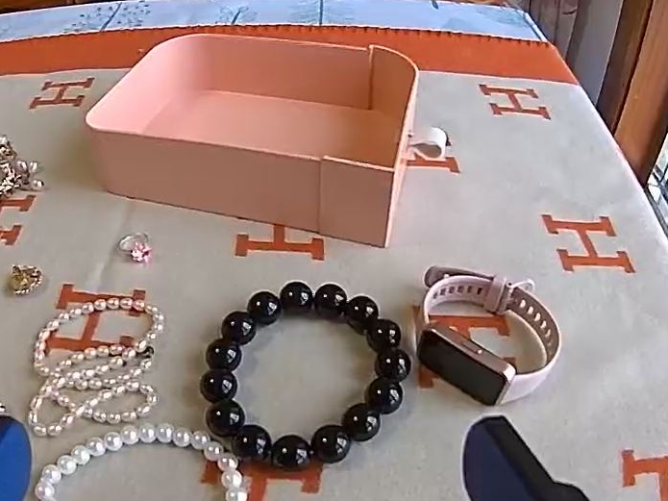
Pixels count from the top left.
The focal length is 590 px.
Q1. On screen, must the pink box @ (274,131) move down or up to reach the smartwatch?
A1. down

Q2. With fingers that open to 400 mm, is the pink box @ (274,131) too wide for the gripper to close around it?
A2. no

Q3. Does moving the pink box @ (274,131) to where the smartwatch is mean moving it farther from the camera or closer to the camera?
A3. closer

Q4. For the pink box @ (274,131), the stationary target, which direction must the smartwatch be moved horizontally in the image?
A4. left

